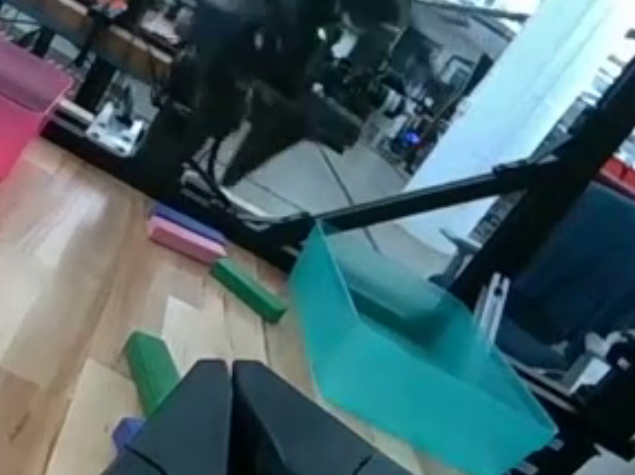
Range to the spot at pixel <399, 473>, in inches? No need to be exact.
about 3 inches

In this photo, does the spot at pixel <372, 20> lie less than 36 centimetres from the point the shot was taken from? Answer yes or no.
no

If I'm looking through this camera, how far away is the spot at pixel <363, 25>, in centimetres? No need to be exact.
about 49 centimetres

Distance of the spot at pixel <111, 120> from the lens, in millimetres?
about 811 millimetres

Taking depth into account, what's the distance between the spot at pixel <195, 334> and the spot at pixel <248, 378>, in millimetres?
about 441 millimetres

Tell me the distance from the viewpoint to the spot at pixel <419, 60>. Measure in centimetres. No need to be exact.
about 453 centimetres

